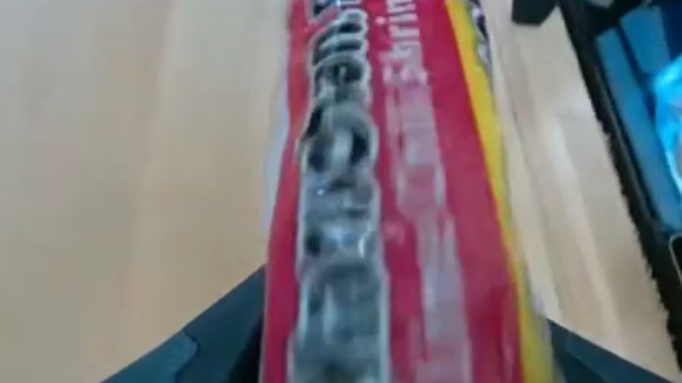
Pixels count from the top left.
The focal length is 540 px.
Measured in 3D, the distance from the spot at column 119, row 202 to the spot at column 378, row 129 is 18.0 cm.
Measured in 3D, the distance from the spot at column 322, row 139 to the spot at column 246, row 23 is 25.3 cm.
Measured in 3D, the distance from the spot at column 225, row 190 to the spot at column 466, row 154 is 19.2 cm.
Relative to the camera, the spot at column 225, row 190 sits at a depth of 24.6 cm.
